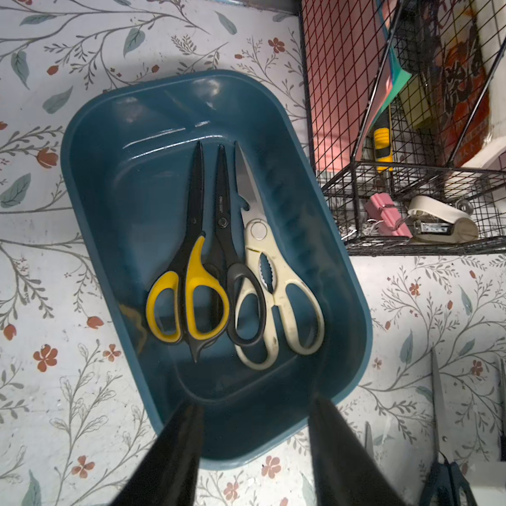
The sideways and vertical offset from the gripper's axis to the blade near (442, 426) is 7.4 in to the right and 7.1 in down.
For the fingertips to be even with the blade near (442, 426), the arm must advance 4.5 in.
